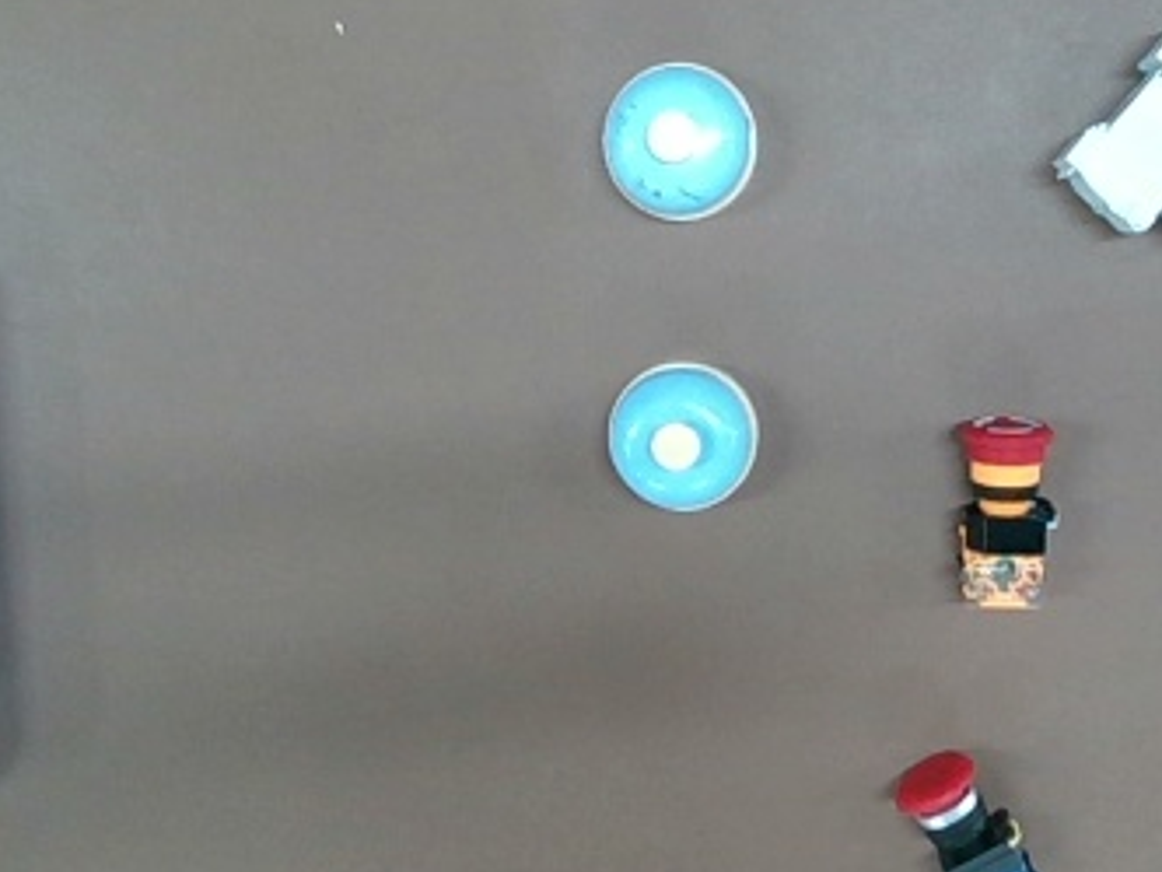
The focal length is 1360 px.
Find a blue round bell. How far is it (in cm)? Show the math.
Location: (680, 124)
Edge pixels: (679, 64), (679, 218)
Apparent size = 218 − 64 = 154 px
Actual size ≈ 6.0 cm
Distance = focal length × actual size / apparent size = 1360 × 6.0 / 154 = 53.0 cm
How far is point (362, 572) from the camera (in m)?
0.602
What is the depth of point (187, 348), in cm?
58.9
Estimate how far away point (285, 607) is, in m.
0.606
